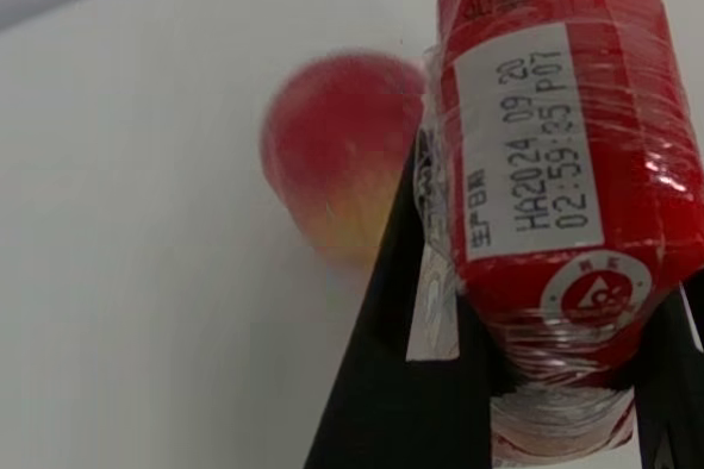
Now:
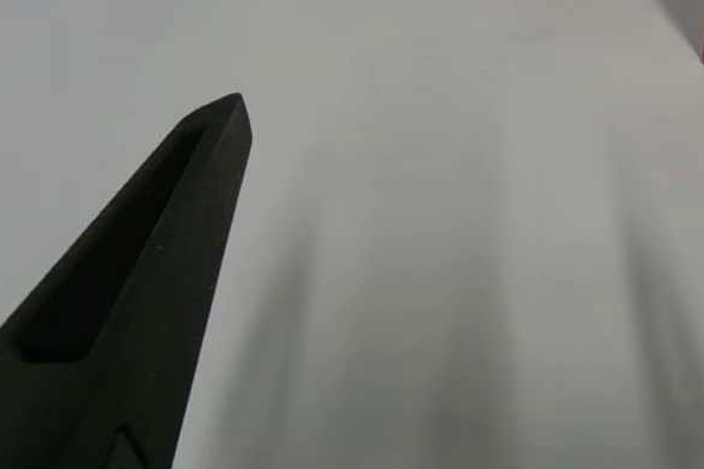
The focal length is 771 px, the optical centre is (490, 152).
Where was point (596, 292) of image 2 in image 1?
out of view
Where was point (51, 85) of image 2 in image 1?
out of view
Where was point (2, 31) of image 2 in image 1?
out of view
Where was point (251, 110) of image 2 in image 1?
out of view
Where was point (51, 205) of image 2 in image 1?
out of view
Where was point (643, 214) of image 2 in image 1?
out of view
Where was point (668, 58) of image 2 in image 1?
out of view
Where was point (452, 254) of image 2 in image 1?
out of view
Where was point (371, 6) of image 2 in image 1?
out of view
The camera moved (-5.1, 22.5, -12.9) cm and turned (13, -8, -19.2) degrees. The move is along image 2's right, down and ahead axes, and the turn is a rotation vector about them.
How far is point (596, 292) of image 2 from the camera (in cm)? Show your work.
In image 1: out of view, so can't triangulate
Estimated depth ≈ 22.4 cm
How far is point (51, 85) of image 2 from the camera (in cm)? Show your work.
In image 1: out of view, so can't triangulate
Estimated depth ≈ 31.7 cm
